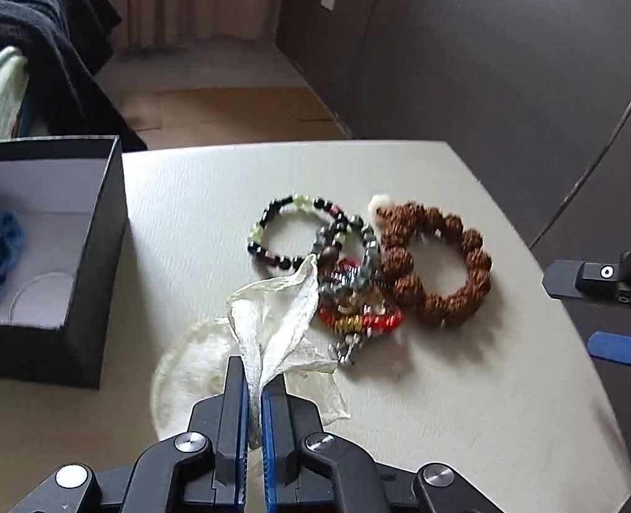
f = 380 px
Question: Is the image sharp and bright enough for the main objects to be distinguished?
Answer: Yes, the lighting is adequate and the main objects are distinguishable, although fine details are somewhat soft.

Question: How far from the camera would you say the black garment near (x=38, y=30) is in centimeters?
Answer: 40.0cm

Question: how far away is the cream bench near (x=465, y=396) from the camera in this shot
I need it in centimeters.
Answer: 19.5cm

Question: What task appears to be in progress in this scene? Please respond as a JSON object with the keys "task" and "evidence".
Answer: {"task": "Picking up or moving a sheer, pale fabric item", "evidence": "The gripper jaws are positioned around a raised fold of the fabric."}

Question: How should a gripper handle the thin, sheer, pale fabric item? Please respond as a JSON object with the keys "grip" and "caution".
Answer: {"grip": "Pinch a gathered fold of the fabric between the jaws.", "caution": "Lift slowly to avoid tearing the fabric or snagging nearby objects."}

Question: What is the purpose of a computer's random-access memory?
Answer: Random-access memory temporarily holds the data and instructions that the computer is actively using.

